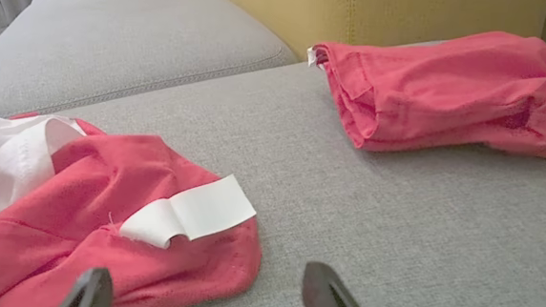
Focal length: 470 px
Operator: From the camera, how far is the spot at pixel column 495, row 194, in cm? Number only.
Robot: 26.5
Operator: For this image, determine the depth of the spot at pixel column 22, row 247. Use cm. Number only.
Robot: 19.4
Operator: I want to know how far the spot at pixel column 199, row 235 is from the camera. Use cm. Number only.
Robot: 19.8
Operator: camera to the spot at pixel column 32, row 188 distance pls
Use cm. Number only.
Robot: 22.8
Operator: Work out how far the spot at pixel column 430, row 4 is from the camera's viewpoint. Use cm. Number only.
Robot: 65.6
Operator: Estimate the distance from the camera to the spot at pixel column 532, row 301. Use cm. Number only.
Robot: 20.4
Operator: If I'm looking through this camera, how far away is the spot at pixel column 389, row 240, in cm? Number only.
Robot: 23.5
Operator: Quick check: how far is the spot at pixel column 532, row 301 from the spot at pixel column 22, row 247, in cm? Number only.
Robot: 22.0
